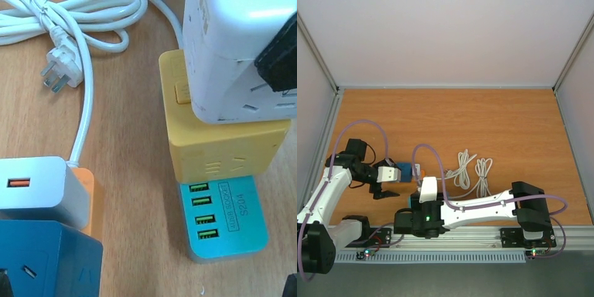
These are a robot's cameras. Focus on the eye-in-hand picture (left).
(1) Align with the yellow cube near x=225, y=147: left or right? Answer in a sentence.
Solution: Compared with the jaws, the yellow cube near x=225, y=147 is off to the right.
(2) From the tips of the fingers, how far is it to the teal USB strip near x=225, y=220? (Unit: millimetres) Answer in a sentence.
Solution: The straight-line distance between the gripper tips and the teal USB strip near x=225, y=220 is 107 mm.
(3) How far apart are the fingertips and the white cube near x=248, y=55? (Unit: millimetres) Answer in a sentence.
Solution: The gap from the gripper tips to the white cube near x=248, y=55 is around 80 mm.
